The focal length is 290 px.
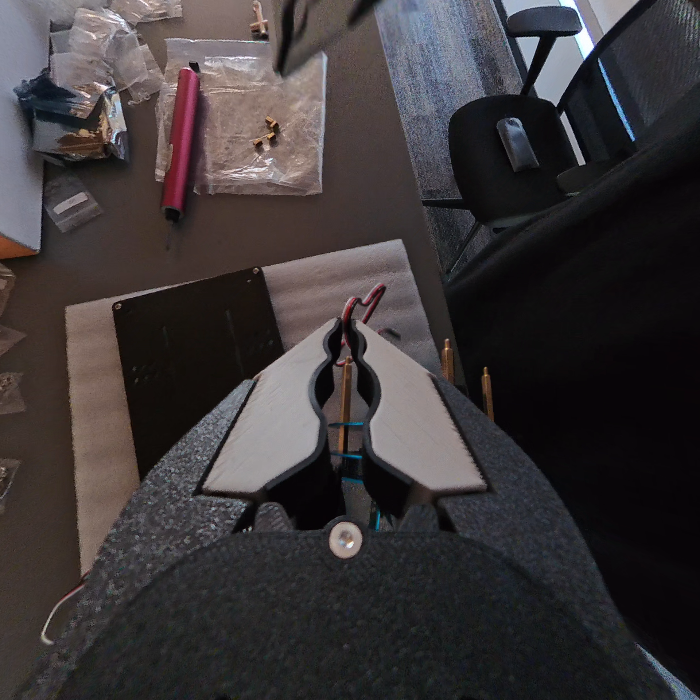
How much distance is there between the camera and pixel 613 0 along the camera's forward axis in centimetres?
128.4

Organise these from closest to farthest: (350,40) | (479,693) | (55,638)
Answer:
(479,693) < (55,638) < (350,40)

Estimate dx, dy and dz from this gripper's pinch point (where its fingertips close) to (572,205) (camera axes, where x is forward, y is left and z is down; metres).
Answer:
(0.089, -0.183, -0.105)

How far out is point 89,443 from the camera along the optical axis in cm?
23.7

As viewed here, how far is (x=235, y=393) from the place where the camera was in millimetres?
89

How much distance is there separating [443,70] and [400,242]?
2.173 meters

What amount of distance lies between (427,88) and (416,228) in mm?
2014

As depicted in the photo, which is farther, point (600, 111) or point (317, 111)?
point (600, 111)

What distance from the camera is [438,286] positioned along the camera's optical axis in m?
0.283

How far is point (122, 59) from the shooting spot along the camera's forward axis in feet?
1.018

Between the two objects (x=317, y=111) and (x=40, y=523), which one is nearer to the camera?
(x=40, y=523)

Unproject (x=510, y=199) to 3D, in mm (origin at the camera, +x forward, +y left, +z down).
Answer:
(1033, -564, -528)

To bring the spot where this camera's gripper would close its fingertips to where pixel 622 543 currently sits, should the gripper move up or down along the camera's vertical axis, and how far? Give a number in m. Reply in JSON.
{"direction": "down", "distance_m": 0.146}

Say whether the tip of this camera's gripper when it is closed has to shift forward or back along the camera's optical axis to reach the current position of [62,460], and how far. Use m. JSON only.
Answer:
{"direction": "forward", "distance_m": 0.084}

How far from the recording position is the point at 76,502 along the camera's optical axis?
0.755 feet

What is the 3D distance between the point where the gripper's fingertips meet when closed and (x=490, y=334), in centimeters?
18.9

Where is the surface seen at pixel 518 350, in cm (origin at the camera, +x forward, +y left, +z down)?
(26.0, -14.9, 0.0)

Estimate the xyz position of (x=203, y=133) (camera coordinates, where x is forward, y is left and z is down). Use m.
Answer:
(0.304, 0.152, -0.224)

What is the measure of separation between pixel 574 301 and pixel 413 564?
9.88 inches

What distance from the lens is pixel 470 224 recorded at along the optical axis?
1530 mm

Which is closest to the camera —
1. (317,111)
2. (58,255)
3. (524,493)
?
(524,493)

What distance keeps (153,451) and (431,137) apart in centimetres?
198.1

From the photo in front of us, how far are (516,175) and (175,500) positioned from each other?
135.4 centimetres

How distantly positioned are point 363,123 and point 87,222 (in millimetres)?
293

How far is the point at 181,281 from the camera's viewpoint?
271 millimetres

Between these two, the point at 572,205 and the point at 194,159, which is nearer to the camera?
the point at 572,205

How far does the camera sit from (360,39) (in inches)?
13.39
